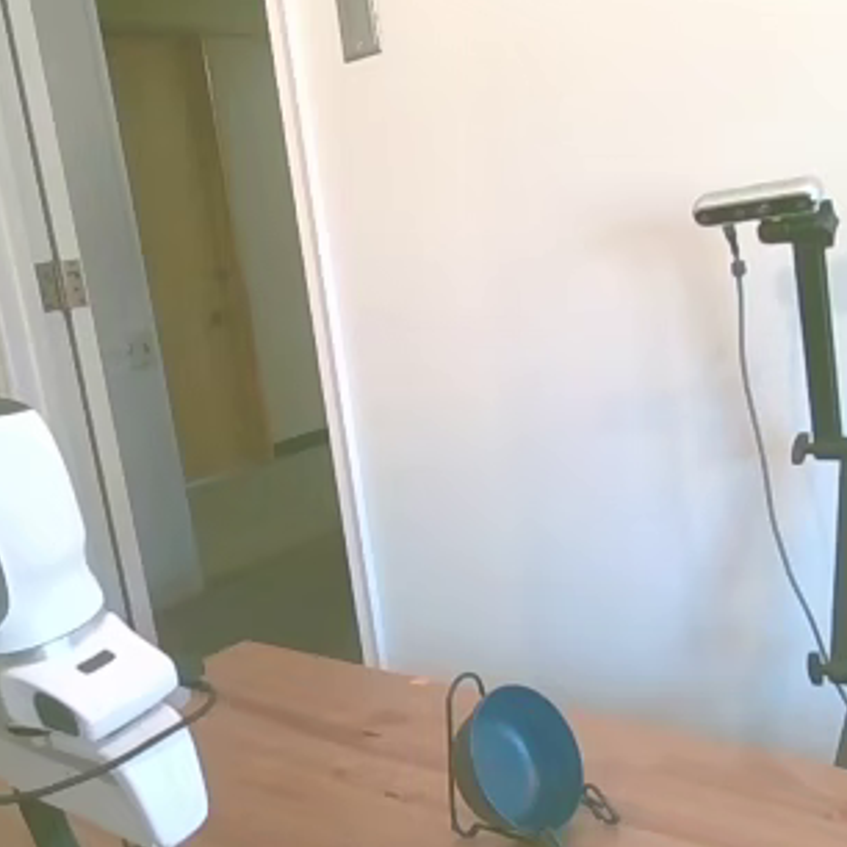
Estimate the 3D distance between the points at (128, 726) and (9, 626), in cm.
8.3
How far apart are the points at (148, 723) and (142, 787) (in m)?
0.034
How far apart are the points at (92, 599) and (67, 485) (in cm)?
6.7
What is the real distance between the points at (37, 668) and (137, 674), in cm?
5.4
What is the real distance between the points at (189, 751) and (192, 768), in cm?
1.0
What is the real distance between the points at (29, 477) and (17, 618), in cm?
7.7
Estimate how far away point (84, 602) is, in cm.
61.5
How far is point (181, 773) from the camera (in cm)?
60.8
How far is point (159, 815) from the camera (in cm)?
59.7
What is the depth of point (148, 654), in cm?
61.6
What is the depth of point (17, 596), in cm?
58.0
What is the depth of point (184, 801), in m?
0.610
